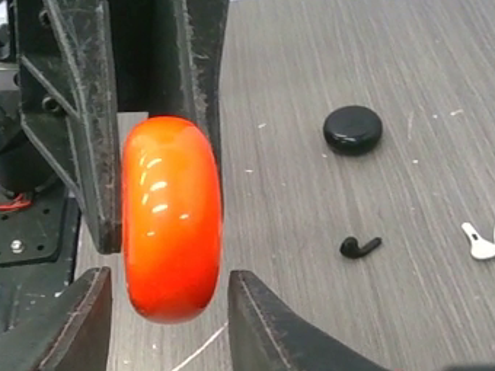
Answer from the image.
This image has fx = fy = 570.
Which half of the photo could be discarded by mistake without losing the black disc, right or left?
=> left
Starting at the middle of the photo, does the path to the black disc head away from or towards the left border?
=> away from
